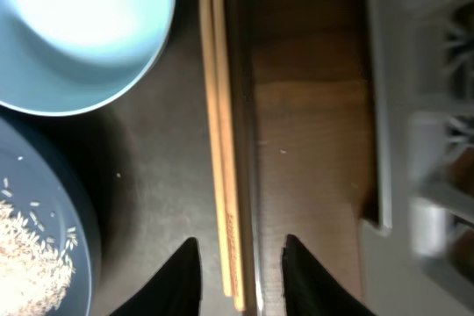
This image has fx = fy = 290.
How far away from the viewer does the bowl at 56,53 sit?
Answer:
16.9 cm
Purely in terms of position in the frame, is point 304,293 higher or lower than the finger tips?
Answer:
lower
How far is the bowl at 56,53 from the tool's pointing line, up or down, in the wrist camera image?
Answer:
5.7 cm up
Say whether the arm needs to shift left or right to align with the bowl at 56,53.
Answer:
left
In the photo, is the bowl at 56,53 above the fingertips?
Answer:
yes
